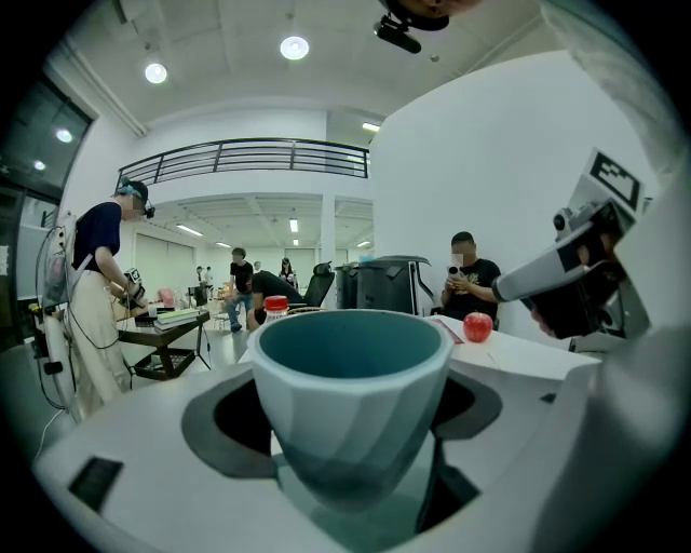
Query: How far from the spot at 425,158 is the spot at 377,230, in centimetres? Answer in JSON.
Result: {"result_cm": 142.1}
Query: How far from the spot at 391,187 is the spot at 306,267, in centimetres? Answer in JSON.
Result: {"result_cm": 434.5}
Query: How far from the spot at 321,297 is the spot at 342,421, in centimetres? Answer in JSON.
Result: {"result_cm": 167.9}
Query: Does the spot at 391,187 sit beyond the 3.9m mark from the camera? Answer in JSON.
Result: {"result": false}
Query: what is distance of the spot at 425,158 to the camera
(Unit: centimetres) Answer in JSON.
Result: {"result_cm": 157.5}
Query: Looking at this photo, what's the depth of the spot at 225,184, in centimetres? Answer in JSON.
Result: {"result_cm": 226.6}
